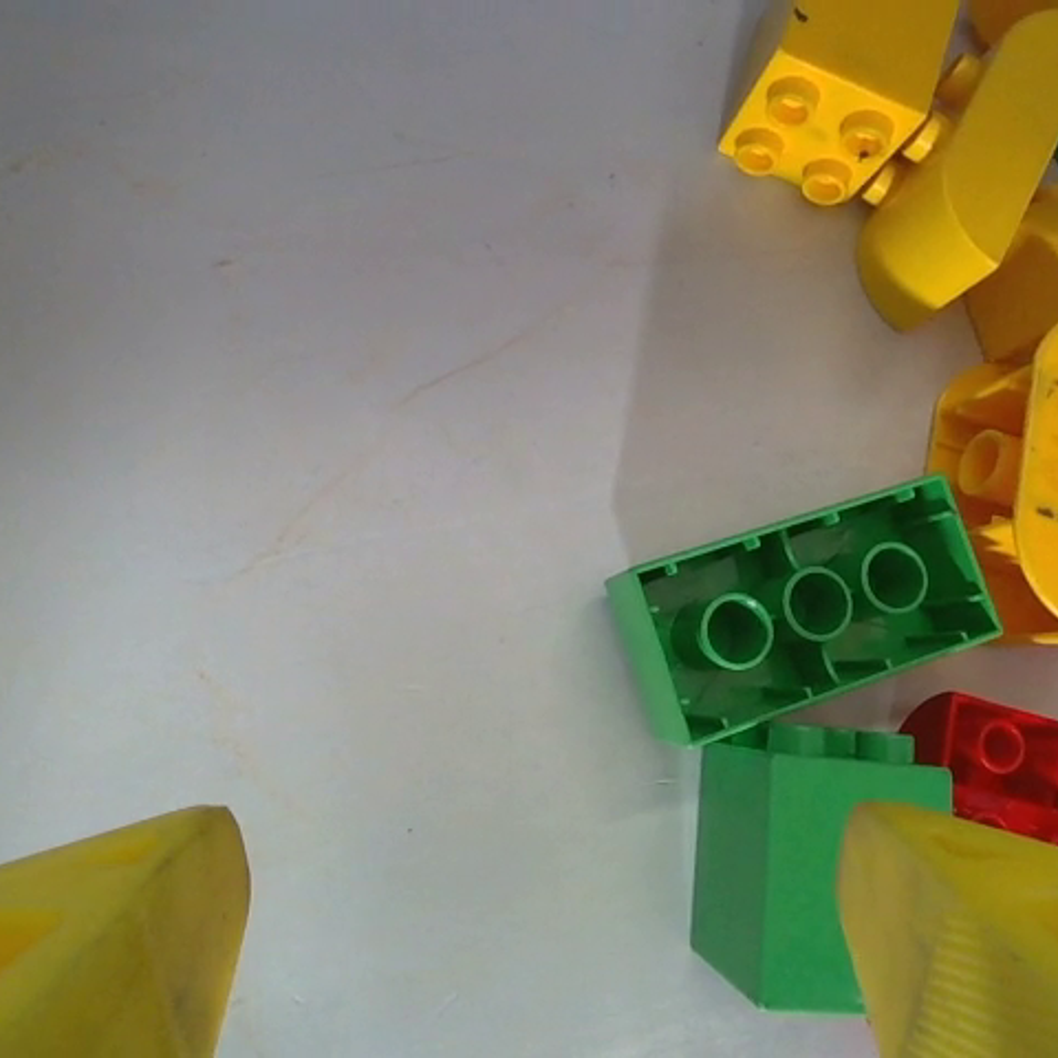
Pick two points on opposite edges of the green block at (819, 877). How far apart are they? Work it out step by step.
Physical span ≈ 4.4 cm
Edges: (811, 1013), (829, 729)
Span in pixels = sqrt((829 - 811)^2 + (1013 - 729)^2) = 285 px
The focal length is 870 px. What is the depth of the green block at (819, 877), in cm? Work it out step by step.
Depth = focal length * physical span / span in pixels = 870 * 4.4 / 285 = 13.4 cm
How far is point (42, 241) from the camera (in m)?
0.165
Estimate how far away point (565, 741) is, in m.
0.164
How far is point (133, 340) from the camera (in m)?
0.165
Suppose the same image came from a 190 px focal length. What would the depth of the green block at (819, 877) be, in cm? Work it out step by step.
Depth = focal length * physical span / span in pixels = 190 * 4.4 / 285 = 2.9 cm
